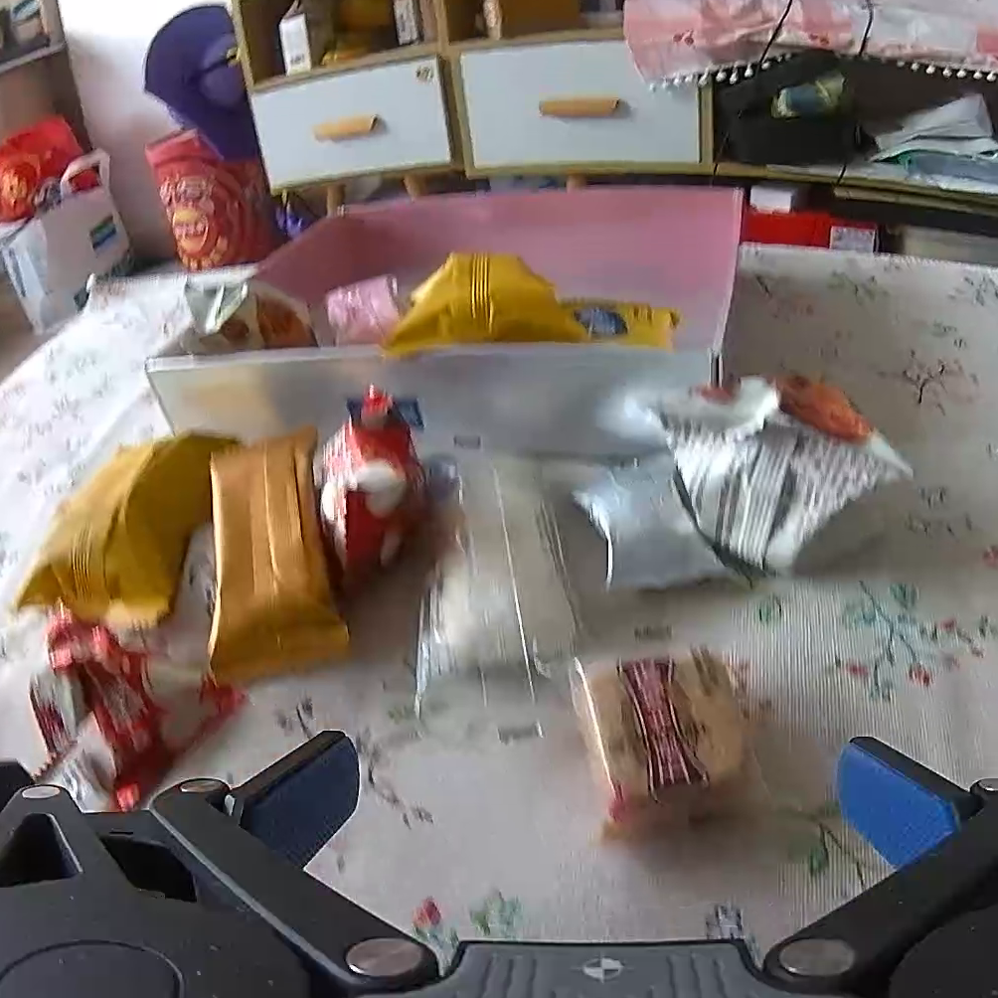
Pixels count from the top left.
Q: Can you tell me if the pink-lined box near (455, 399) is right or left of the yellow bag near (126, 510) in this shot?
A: Right.
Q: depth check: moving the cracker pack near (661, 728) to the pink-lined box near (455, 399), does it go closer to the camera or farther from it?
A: Farther.
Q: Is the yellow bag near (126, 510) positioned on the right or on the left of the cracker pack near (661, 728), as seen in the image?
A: Left.
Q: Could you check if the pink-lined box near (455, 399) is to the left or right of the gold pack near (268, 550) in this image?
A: Right.
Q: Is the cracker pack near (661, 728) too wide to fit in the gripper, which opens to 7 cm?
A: No.
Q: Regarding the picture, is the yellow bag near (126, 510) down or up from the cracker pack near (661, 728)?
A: Up.
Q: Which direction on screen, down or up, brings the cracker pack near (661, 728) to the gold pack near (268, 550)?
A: Up.
